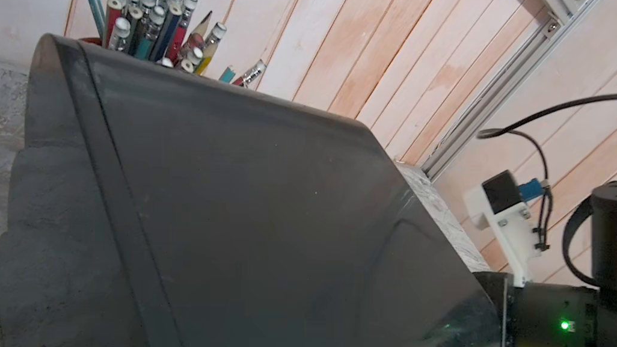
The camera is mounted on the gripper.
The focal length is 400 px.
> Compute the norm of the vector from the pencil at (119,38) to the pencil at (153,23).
2 cm.
